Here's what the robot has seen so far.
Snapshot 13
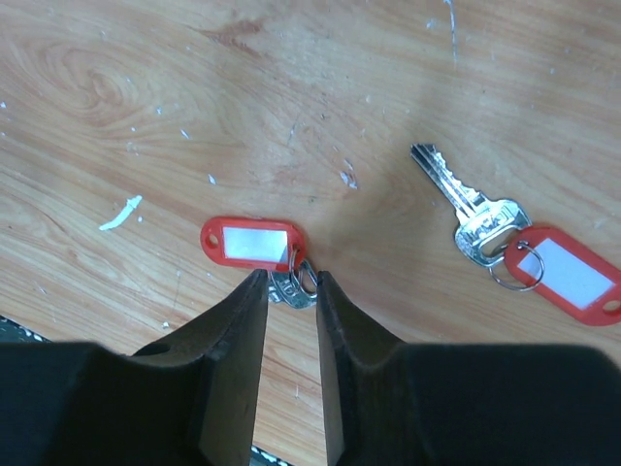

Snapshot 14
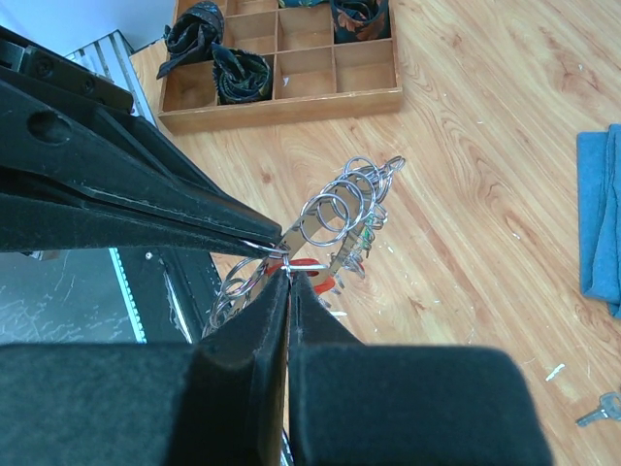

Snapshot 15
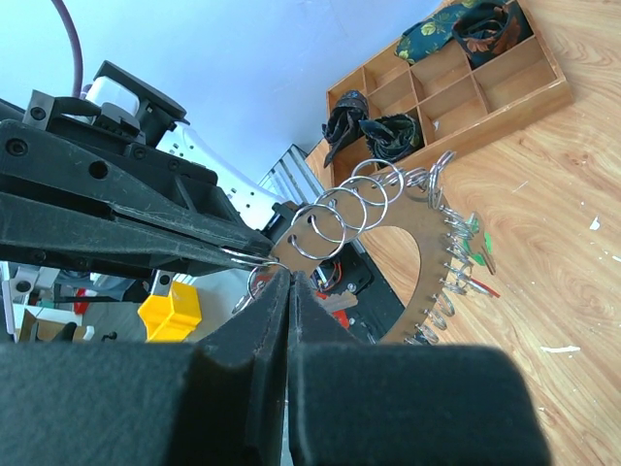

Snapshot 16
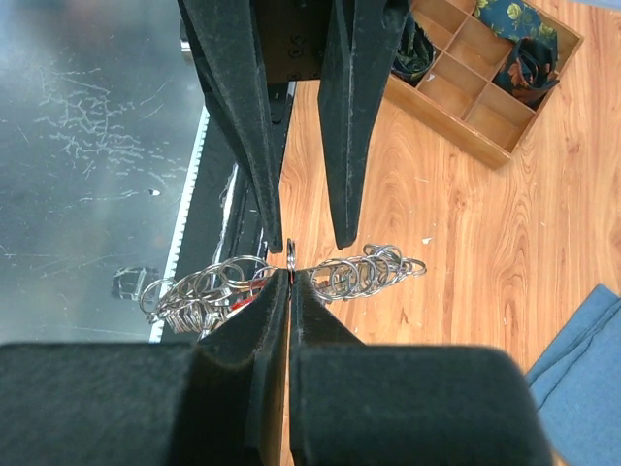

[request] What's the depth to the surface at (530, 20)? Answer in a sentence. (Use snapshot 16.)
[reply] The photo places the surface at (530, 20) at a depth of 573 mm.
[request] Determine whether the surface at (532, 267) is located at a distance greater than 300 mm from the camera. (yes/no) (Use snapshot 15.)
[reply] yes
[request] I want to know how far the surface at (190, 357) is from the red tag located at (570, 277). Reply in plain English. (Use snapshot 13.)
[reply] Straight-line distance, the surface at (190, 357) to the red tag located at (570, 277): 130 mm.
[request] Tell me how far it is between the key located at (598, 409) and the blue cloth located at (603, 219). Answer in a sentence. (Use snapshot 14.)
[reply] The vector from the key located at (598, 409) to the blue cloth located at (603, 219) has a length of 211 mm.
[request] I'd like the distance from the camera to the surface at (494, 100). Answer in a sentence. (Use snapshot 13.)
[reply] The camera is separated from the surface at (494, 100) by 120 mm.
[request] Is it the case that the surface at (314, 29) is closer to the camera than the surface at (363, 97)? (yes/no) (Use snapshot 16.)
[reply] no
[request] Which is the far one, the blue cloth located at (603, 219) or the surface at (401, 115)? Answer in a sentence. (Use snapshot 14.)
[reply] When the blue cloth located at (603, 219) and the surface at (401, 115) are compared by camera distance, the farther is the surface at (401, 115).
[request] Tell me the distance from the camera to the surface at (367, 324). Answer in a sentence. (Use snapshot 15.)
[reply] From where the picture was taken, the surface at (367, 324) is about 545 mm away.
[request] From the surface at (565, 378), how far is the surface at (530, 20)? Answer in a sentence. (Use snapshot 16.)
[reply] The distance of the surface at (565, 378) from the surface at (530, 20) is about 529 mm.
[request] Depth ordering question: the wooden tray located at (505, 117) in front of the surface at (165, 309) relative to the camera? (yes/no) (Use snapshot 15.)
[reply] yes
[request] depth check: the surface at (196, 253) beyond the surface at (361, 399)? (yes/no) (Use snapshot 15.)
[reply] yes
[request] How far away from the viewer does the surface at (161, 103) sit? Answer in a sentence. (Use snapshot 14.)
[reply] The distance from the camera to the surface at (161, 103) is 550 mm.
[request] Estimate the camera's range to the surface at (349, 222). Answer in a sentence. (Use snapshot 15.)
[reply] The surface at (349, 222) has a depth from the camera of 156 mm.
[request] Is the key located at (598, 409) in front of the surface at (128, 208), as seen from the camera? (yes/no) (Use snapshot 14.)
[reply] no
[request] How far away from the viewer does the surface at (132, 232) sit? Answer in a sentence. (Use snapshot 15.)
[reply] The range from the camera to the surface at (132, 232) is 157 mm.
